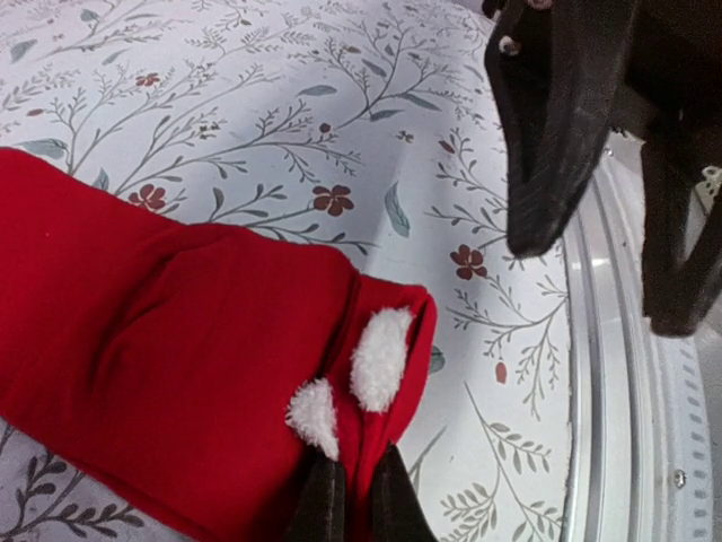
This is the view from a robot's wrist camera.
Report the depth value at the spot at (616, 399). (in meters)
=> Estimated at 0.143 m.
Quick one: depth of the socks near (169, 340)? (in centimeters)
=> Close to 9.5 cm.
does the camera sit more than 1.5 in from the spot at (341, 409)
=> yes
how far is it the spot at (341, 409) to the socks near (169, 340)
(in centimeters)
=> About 4.9 cm.
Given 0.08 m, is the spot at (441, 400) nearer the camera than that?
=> no
